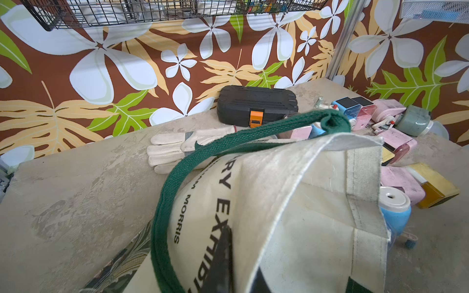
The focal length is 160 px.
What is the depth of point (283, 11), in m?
0.37
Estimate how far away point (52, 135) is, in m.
0.42
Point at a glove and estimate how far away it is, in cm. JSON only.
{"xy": [177, 150], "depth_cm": 42.8}
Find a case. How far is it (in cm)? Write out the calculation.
Position in the image: (256, 104)
Opposite edges: (217, 105), (298, 110)
Size in pixels = √((298 - 217)² + (110 - 105)²) = 81 px
Physical size ≈ 23.5 cm
Distance from the camera = focal length × physical size / size in pixels = 160 × 23.5 / 81 = 46.4 cm
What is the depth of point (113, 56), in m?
0.38
